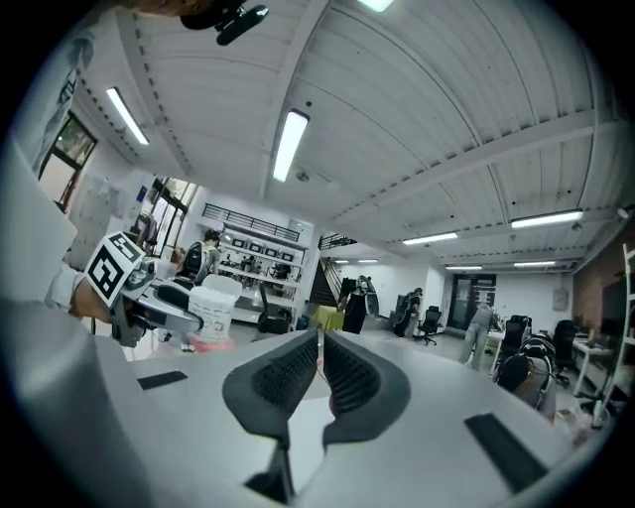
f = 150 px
The camera depth at the held tub at [215, 313] is 0.19 meters.
Relative to the camera, the spot at pixel [426, 335] sits at a depth of 3.96 meters.
distance from the spot at pixel [426, 335] to the held tub at [215, 313] is roughly 5.71 meters
